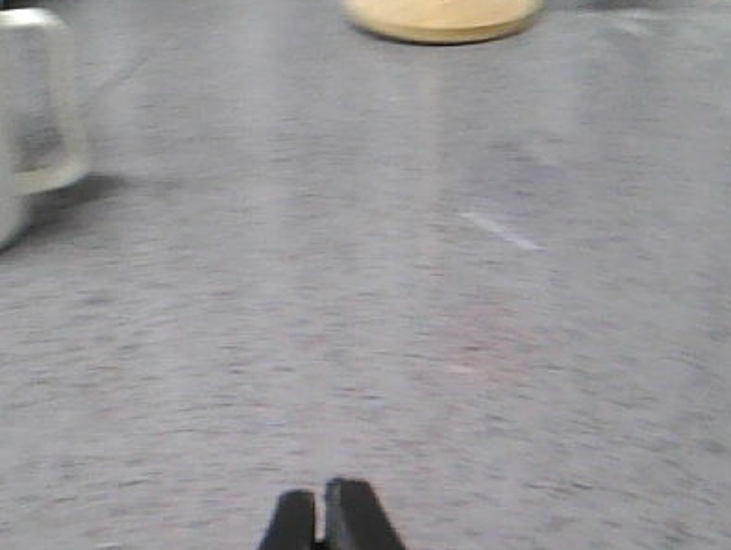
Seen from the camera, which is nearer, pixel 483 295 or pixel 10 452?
pixel 10 452

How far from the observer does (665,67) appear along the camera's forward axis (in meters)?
0.532

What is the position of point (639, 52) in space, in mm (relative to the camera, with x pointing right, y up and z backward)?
(160, 130, -553)

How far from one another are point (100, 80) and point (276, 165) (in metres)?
0.164

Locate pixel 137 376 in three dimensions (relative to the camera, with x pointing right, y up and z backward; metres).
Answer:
(-0.077, -0.034, -0.304)

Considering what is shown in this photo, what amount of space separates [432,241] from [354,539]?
28.5 cm

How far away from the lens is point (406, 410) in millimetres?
288

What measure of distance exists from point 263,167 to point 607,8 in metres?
0.308

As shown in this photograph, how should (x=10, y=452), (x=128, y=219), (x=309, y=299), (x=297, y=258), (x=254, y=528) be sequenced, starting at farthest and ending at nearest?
(x=128, y=219) → (x=297, y=258) → (x=309, y=299) → (x=10, y=452) → (x=254, y=528)

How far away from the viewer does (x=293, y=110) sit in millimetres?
494

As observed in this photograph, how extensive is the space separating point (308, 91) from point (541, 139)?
138mm

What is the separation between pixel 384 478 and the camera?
263 millimetres

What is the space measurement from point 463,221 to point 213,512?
184mm

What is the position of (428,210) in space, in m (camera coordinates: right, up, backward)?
(0.027, 0.028, -0.399)

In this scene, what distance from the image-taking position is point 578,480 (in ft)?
0.861

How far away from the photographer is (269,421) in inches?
11.20

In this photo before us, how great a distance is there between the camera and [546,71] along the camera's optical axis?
0.533 metres

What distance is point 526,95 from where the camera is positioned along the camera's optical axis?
19.86 inches

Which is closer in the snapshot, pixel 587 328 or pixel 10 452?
pixel 10 452

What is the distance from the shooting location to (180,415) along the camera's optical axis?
28.7 centimetres

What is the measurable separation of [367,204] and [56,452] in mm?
183

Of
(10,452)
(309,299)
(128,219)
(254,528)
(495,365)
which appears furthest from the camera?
(128,219)

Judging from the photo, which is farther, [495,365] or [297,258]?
[297,258]
